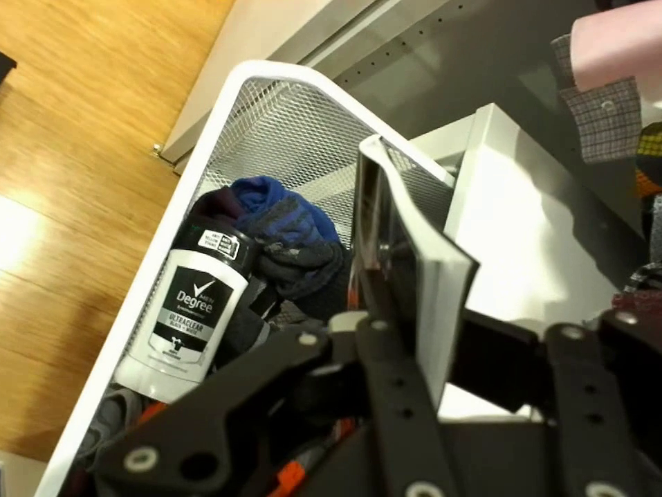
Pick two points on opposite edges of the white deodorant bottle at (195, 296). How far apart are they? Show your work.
Real span ≈ 14.5 cm
Edges: (150, 397), (228, 225)
Apparent span = √((228 - 150)² + (397 - 225)²) = 189 px
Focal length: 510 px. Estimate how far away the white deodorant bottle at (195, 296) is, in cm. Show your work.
Depth = focal length × real span / apparent span = 510 × 14.5 / 189 = 39.1 cm
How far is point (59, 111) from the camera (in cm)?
112.2
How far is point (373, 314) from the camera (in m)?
0.135
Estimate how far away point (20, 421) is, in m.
1.017
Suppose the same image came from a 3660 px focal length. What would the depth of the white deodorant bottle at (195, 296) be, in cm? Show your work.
Depth = focal length × real span / apparent span = 3660 × 14.5 / 189 = 280.8 cm
